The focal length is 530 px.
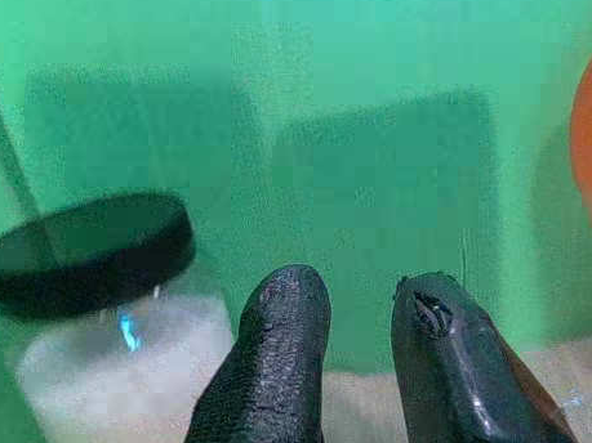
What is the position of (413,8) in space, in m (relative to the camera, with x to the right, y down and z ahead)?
(0.064, -0.116, 0.288)

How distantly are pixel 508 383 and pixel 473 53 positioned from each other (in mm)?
269

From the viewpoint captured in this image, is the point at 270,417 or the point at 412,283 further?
the point at 412,283

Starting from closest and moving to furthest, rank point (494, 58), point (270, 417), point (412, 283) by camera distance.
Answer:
point (270, 417)
point (412, 283)
point (494, 58)

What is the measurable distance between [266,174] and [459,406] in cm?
26.6

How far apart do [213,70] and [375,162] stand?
0.108m

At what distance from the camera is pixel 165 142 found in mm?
315

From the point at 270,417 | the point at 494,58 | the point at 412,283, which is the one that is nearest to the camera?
the point at 270,417

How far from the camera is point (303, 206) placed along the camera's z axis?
0.326 metres

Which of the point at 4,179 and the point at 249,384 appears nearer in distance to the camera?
the point at 249,384

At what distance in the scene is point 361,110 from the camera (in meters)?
0.307

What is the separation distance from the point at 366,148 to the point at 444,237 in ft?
0.252

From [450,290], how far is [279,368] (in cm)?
3.1

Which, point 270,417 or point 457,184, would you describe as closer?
point 270,417

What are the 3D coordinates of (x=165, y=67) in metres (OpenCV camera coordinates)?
(-0.073, -0.086, 0.301)

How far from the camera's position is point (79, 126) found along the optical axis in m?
0.313

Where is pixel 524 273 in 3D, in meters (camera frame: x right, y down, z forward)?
(0.151, 0.035, 0.340)

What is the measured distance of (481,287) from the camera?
34.3 centimetres

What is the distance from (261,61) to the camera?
0.981ft

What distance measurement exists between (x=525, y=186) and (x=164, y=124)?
22.1cm

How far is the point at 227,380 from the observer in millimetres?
66

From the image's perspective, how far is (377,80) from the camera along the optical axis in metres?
0.301

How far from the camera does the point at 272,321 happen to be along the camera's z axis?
0.075m
